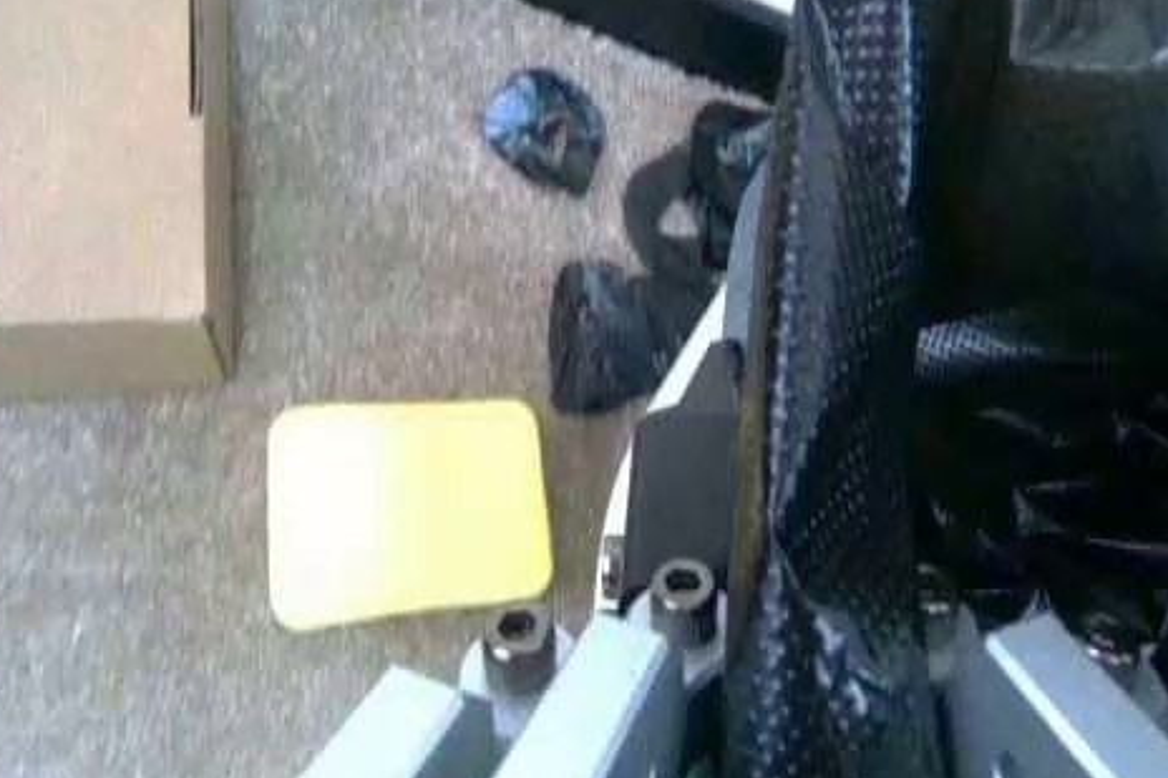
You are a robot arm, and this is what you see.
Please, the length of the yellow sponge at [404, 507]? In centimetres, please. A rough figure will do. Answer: Estimated 11 cm.
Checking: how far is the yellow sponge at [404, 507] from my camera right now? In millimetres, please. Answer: Around 344 mm.
